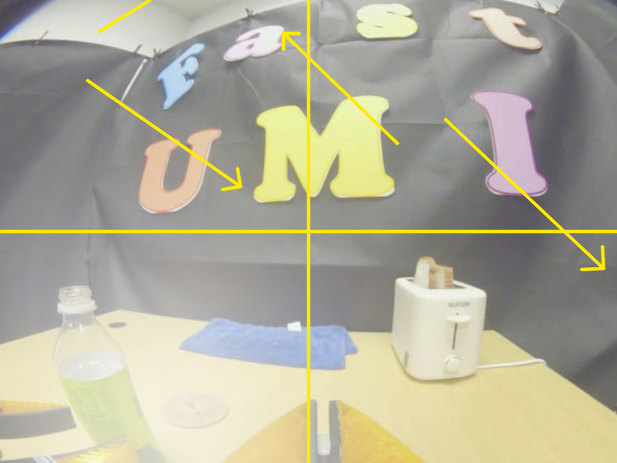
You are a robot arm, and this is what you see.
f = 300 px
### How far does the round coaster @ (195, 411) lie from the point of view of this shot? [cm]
Around 28.9 centimetres

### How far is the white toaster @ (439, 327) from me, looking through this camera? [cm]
Around 37.5 centimetres

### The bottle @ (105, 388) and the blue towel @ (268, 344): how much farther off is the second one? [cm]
Around 39.8 centimetres

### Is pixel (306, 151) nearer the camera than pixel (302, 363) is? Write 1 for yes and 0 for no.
0

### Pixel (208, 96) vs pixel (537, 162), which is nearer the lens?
Pixel (537, 162)

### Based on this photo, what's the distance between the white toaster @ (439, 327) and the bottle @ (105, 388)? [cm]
Around 41.3 centimetres

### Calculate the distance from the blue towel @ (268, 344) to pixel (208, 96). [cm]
Around 92.2 centimetres

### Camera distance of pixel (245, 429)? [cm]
Around 26.0 centimetres

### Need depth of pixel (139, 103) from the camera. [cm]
Around 102.5 centimetres

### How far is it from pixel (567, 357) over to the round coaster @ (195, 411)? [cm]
Around 78.7 centimetres

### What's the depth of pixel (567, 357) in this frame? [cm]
Around 42.7 centimetres

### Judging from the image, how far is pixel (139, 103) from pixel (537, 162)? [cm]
Around 143.6 centimetres

